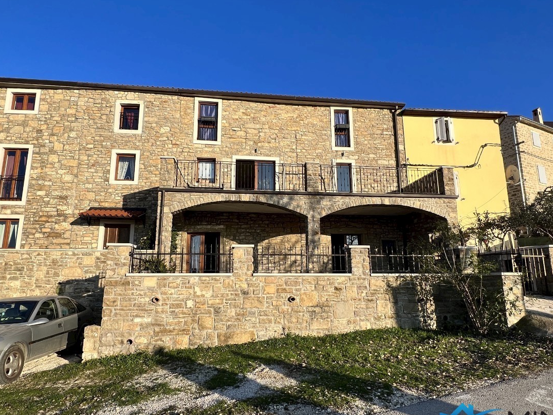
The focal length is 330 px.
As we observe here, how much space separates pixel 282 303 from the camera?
8.01m

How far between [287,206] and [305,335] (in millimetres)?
4548

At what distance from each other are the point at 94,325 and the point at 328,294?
17.9 feet

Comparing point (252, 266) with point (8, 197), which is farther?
point (8, 197)

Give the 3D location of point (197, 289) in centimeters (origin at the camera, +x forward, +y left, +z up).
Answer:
(777, 189, -194)

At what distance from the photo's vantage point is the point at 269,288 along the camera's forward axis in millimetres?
8019

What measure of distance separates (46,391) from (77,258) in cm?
710

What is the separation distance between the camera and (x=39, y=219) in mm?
12158

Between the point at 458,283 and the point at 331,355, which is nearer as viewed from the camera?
the point at 331,355

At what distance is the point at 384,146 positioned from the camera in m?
14.7

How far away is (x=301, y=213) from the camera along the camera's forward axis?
441 inches

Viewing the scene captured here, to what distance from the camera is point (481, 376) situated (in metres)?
5.31

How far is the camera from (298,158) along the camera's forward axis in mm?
14043

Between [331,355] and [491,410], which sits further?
[331,355]

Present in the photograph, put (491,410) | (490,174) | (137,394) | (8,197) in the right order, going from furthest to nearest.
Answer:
(490,174) → (8,197) → (137,394) → (491,410)

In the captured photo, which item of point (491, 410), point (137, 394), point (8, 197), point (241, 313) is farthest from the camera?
point (8, 197)

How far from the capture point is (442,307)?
855 centimetres

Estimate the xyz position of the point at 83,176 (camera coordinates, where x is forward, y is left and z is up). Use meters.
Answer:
(12.74, 7.52, 1.22)

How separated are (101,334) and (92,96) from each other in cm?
1038

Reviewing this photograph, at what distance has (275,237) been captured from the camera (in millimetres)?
13073

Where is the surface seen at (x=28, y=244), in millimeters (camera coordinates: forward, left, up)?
(11876, 9068, -1354)

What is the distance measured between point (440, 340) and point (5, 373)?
27.9ft

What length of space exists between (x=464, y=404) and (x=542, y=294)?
7385 mm
